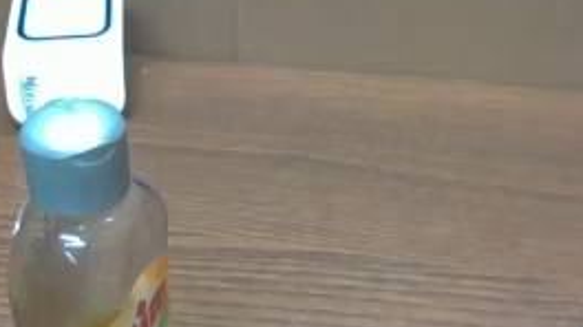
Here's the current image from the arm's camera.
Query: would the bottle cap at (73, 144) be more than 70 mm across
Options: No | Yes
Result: No
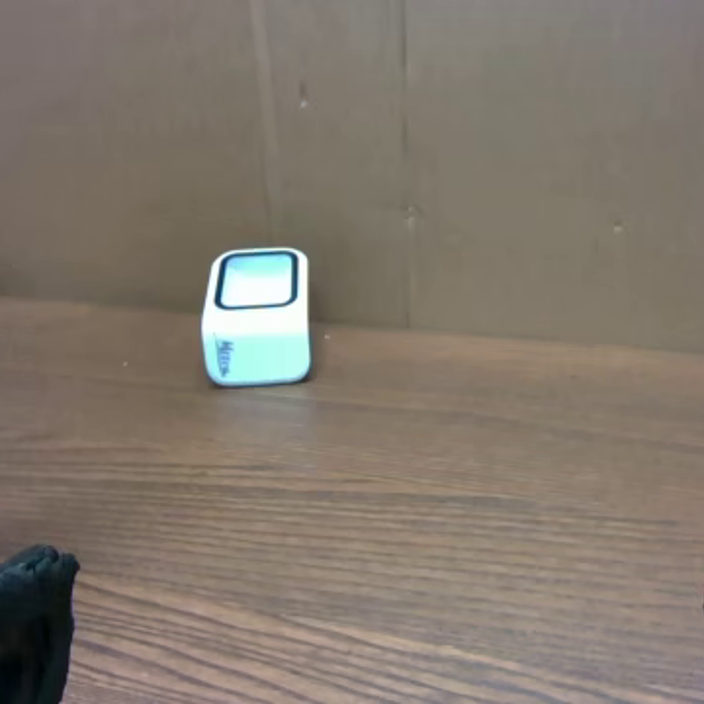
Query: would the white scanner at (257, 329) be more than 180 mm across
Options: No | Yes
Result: No
